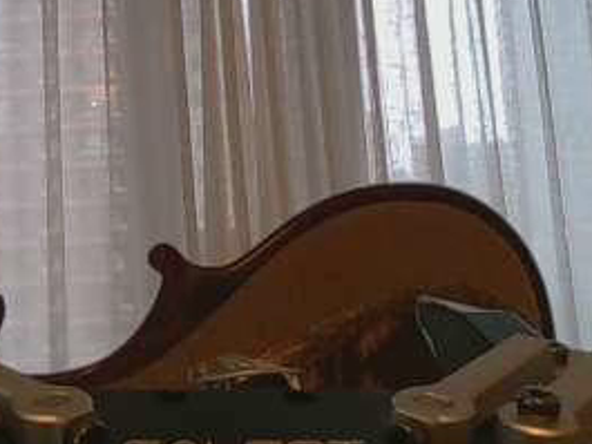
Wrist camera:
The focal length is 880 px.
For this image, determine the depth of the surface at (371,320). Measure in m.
1.664m

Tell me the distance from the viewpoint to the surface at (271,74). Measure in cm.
254.7cm

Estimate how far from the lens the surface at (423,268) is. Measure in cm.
186.7cm

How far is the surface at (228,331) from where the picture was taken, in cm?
184.4cm

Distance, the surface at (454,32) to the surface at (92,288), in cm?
129.8cm

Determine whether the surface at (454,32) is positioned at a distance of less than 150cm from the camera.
No

